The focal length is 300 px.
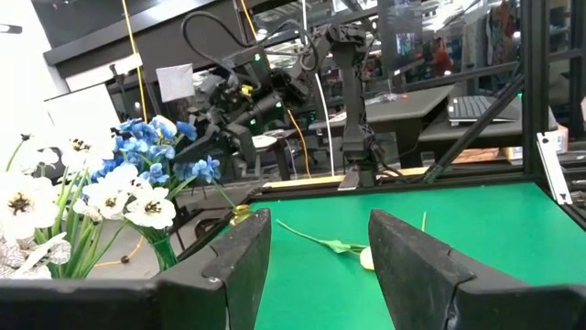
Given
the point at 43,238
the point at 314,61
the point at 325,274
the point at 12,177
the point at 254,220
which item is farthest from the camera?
the point at 314,61

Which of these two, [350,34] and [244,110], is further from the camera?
[350,34]

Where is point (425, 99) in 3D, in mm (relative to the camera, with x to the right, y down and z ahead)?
(527, -278, 1198)

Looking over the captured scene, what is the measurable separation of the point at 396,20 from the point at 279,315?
1.131 m

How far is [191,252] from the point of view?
697 millimetres

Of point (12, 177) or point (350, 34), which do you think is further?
point (350, 34)

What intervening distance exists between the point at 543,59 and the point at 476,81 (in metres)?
2.971

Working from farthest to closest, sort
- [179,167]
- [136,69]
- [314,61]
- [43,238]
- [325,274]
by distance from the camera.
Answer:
1. [136,69]
2. [314,61]
3. [325,274]
4. [179,167]
5. [43,238]

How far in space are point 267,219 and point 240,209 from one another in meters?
0.566

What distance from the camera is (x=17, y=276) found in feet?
0.585

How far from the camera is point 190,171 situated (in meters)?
0.454

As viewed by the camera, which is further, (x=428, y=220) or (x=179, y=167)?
(x=428, y=220)

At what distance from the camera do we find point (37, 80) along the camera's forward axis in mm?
3528

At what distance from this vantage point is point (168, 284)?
35 mm

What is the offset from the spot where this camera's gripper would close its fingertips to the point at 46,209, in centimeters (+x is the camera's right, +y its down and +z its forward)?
(-15.3, 0.5, 5.8)

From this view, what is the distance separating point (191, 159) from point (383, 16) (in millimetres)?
909

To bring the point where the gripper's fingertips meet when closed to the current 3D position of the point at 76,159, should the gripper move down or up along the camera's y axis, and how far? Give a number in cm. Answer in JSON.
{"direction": "up", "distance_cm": 2.5}

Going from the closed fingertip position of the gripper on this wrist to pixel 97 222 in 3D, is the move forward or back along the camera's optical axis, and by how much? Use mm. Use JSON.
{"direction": "forward", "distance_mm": 106}

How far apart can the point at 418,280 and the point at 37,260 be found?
22.2 centimetres

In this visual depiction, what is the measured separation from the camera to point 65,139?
214 millimetres

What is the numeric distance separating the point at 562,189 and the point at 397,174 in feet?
1.149

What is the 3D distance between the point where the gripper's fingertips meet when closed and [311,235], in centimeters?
56.3

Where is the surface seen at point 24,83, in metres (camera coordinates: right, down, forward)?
(-3.164, -0.979, 3.417)

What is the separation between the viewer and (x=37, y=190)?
0.548 ft

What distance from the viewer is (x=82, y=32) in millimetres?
3543

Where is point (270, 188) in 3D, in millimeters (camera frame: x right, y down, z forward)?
(-85, 69, 1002)

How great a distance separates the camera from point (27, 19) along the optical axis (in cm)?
346.5
